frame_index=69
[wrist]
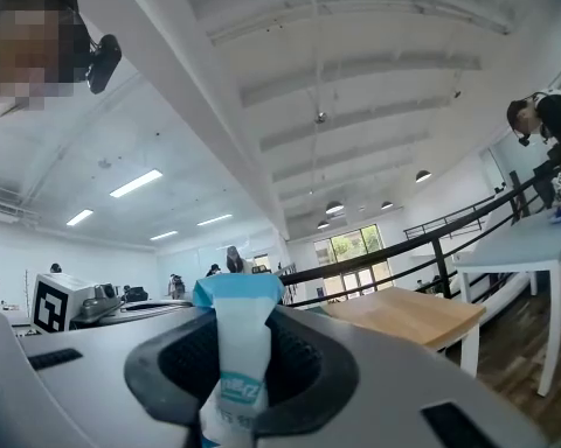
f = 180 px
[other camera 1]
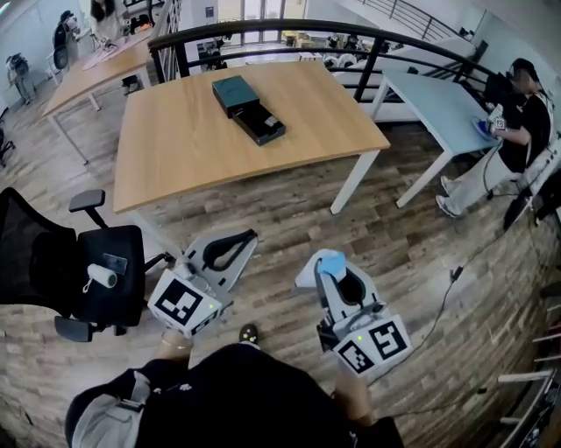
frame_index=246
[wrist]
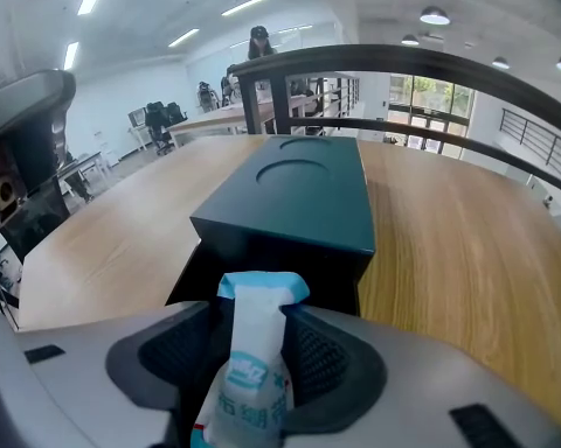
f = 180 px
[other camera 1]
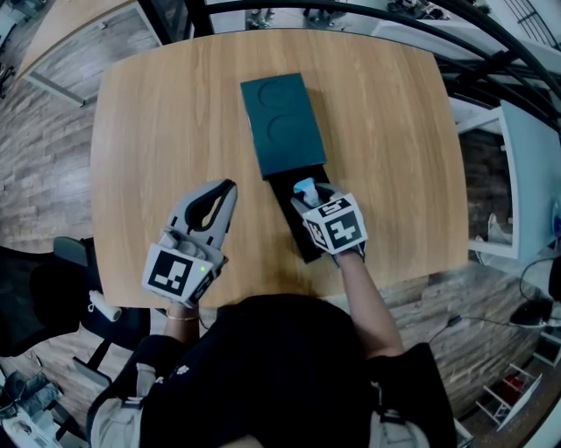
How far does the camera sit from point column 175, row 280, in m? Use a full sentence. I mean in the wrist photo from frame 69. The estimated depth of point column 175, row 280 from the camera is 5.02 metres.
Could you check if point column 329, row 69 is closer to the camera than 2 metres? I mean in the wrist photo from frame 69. No.
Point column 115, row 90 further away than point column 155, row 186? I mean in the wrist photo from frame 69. No.
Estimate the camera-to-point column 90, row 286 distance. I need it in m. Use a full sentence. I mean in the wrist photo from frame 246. The camera is separated from point column 90, row 286 by 0.16 metres.
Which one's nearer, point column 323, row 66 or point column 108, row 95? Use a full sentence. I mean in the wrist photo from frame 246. From the camera's viewpoint, the closer of point column 323, row 66 and point column 108, row 95 is point column 323, row 66.
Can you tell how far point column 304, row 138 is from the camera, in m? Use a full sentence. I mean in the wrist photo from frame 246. Seen from the camera, point column 304, row 138 lies at a depth of 0.29 metres.
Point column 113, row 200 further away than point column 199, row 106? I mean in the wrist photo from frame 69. Yes.
